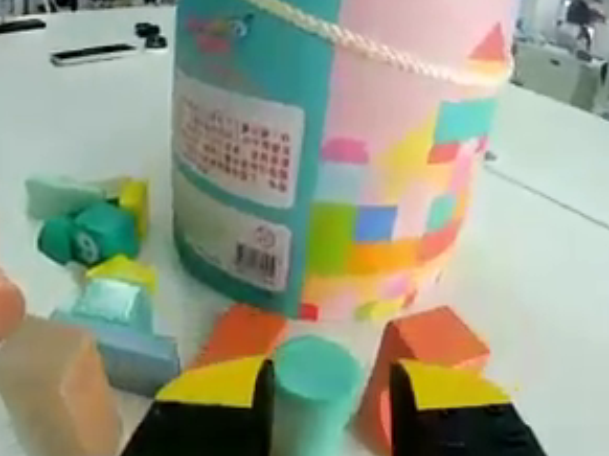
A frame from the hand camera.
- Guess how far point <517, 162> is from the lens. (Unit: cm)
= 49.1
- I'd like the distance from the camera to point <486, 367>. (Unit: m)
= 0.217
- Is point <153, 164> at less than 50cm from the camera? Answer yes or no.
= yes
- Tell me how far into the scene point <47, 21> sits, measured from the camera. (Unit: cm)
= 113.1
